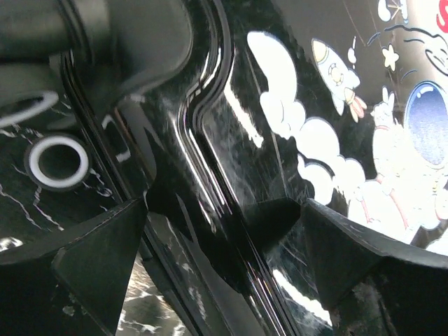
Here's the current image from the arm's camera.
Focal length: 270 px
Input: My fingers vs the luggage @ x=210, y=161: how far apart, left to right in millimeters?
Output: 5 millimetres to the left.
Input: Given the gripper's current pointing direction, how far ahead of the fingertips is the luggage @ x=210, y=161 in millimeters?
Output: 9 millimetres.
